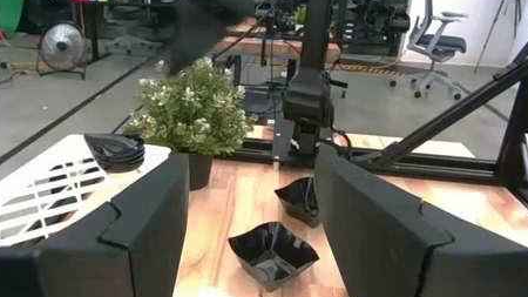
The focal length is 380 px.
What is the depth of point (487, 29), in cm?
363.2
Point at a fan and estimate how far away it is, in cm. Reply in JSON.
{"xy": [61, 46], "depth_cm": 379.1}
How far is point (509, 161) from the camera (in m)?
0.653
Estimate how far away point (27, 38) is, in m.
4.628
